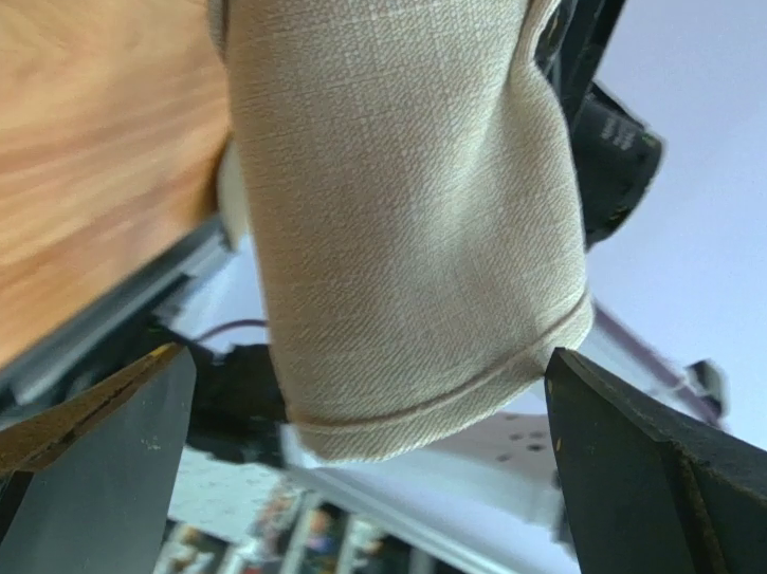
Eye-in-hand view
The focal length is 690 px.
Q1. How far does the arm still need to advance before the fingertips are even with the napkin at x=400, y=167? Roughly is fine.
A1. That'd be 0.02m.

